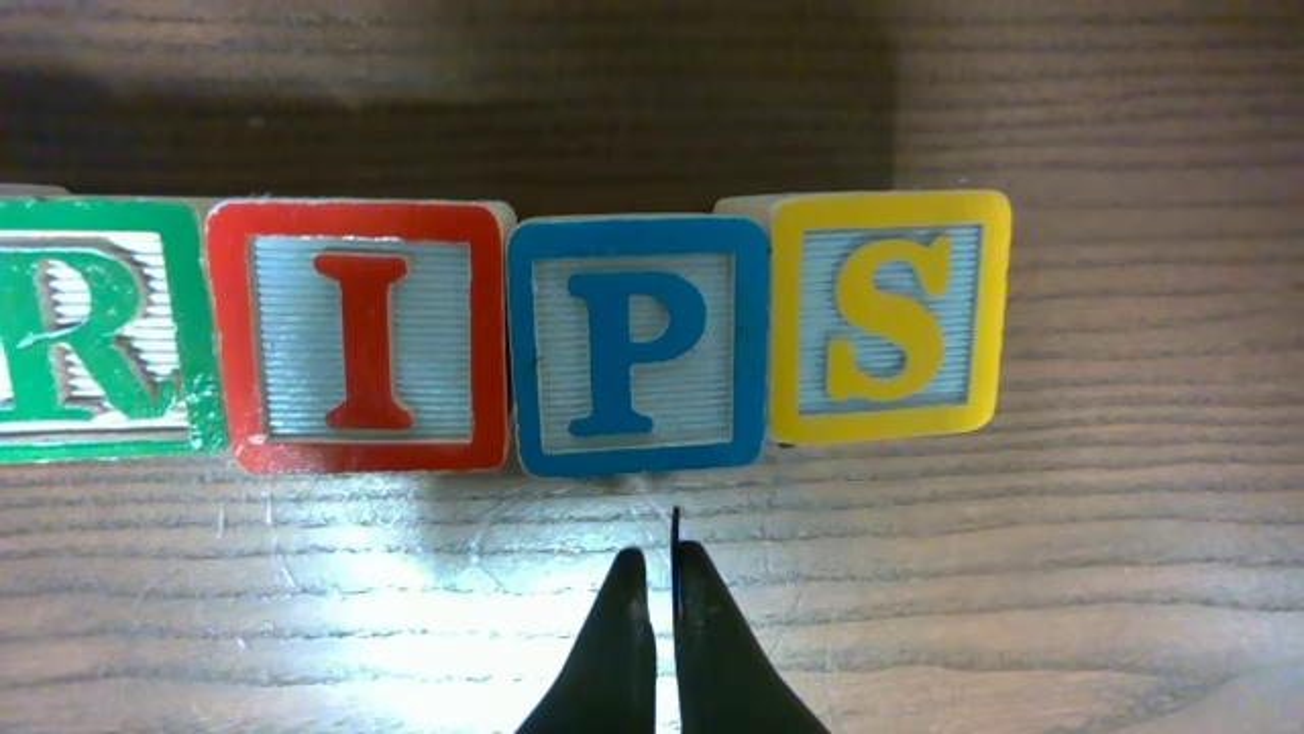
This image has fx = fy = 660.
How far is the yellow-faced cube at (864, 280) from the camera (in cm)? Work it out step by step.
Actual span ≈ 3.0 cm
Endpoints: (862, 195), (869, 439)
Span in pixels = sqrt((869 - 862)^2 + (439 - 195)^2) = 244 px
Depth = focal length * actual span / span in pixels = 660 * 3.0 / 244 = 8.1 cm
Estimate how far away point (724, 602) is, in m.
0.076
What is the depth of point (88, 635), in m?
0.107
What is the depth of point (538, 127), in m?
0.097
